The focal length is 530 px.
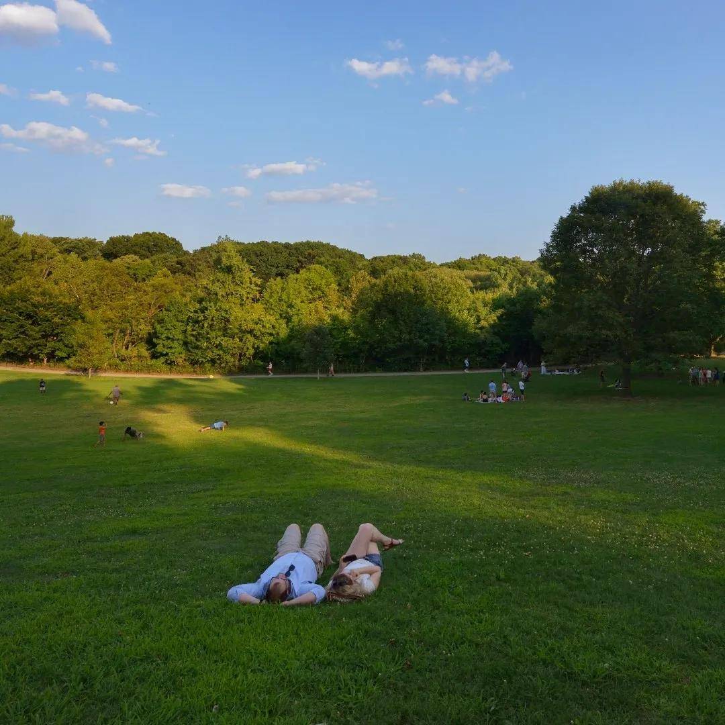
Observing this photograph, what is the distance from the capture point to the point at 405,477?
43.5 feet

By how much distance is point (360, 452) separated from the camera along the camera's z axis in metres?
17.5

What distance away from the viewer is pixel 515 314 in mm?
59500

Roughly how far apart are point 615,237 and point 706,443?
55.7 ft

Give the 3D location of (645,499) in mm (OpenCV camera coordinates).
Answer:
(5523, 2679, 10312)

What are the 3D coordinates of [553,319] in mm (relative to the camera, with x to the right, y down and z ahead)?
(11646, -2640, 32219)

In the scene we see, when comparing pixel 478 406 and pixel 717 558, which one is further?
pixel 478 406

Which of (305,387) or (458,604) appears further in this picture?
(305,387)

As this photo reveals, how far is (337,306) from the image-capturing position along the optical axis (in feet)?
215

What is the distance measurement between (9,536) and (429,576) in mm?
6961

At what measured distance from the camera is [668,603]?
221 inches

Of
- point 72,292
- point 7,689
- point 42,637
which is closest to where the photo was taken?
point 7,689

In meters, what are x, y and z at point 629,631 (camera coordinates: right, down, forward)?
(2.50, 2.52, 4.96)

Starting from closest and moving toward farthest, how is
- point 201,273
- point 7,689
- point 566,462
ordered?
point 7,689 < point 566,462 < point 201,273

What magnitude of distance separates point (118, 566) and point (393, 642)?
406 cm

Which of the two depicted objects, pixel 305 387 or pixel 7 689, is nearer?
pixel 7 689

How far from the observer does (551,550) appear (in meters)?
7.38

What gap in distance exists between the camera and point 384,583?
6176 millimetres

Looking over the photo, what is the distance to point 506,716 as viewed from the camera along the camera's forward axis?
3779 mm

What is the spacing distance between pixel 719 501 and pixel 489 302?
172ft

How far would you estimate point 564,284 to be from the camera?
1273 inches

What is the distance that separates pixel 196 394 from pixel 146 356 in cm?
2406

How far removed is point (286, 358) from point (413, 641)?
54.6 meters
